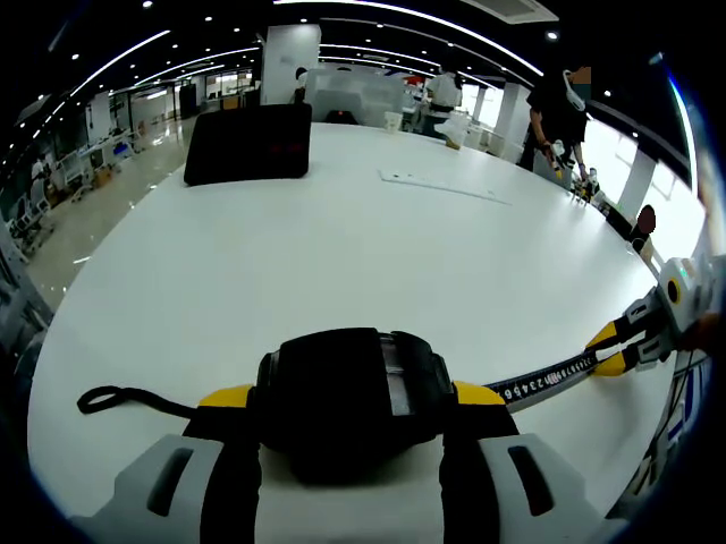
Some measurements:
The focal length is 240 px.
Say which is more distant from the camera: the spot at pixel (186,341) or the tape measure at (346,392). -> the spot at pixel (186,341)
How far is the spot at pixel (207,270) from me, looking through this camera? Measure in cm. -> approximately 21.5 centimetres
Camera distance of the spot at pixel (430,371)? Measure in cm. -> approximately 7.8 centimetres
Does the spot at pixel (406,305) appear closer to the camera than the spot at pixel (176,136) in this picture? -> yes
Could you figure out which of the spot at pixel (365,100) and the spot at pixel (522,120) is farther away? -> the spot at pixel (522,120)
